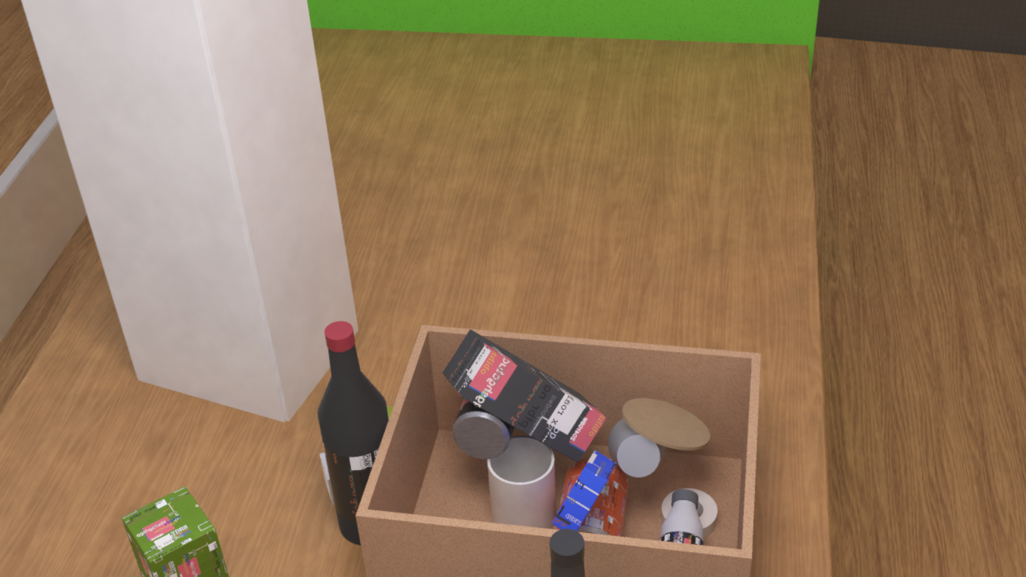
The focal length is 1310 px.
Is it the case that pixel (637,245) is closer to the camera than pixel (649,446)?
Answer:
no
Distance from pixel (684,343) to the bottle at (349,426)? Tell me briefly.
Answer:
The direct distance between the bottle at (349,426) and pixel (684,343) works out to 0.55 metres.
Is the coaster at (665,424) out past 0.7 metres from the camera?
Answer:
yes
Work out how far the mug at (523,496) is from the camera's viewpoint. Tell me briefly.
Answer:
The mug at (523,496) appears at a camera distance of 1.47 metres.
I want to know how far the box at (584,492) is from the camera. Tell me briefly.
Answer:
The camera sees the box at (584,492) at a depth of 1.36 metres.
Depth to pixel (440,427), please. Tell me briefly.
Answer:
Looking through the camera, pixel (440,427) is about 1.66 metres away.
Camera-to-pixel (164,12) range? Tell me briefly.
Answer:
The distance between the lens and pixel (164,12) is 1.34 metres.
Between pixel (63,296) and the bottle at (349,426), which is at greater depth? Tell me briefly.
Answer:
Looking at pixel (63,296) and the bottle at (349,426), the one further back is pixel (63,296).
